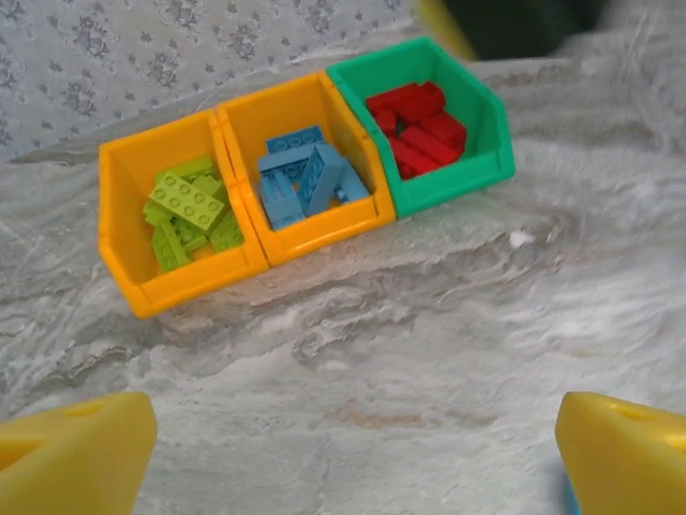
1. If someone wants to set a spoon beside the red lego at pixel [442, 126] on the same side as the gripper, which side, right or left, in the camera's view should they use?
left
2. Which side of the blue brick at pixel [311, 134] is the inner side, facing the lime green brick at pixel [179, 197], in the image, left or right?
left
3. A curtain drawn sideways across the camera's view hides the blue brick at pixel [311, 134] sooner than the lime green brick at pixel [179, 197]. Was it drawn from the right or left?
right
